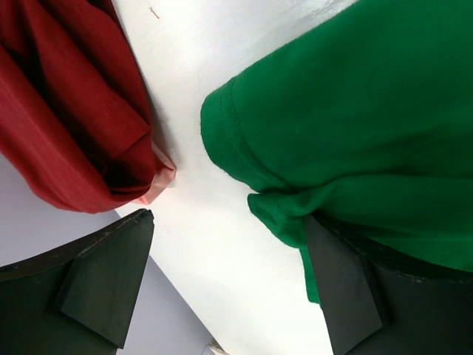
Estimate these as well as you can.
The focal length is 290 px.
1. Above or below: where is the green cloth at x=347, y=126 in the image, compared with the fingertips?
In the image, the green cloth at x=347, y=126 is above the fingertips.
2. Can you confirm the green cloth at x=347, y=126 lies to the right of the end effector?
yep
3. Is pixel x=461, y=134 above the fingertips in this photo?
Yep.
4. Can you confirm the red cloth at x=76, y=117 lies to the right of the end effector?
nope
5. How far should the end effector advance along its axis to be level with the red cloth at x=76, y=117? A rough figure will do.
2 in along the approach axis.
